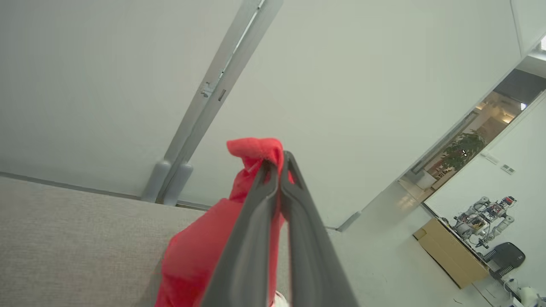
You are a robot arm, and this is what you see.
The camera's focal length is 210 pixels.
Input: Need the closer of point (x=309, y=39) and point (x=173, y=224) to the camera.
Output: Point (x=173, y=224).
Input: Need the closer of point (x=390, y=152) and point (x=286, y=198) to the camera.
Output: Point (x=286, y=198).
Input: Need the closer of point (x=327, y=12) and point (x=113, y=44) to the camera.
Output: Point (x=113, y=44).
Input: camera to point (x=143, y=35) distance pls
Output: Approximately 40.4 cm.
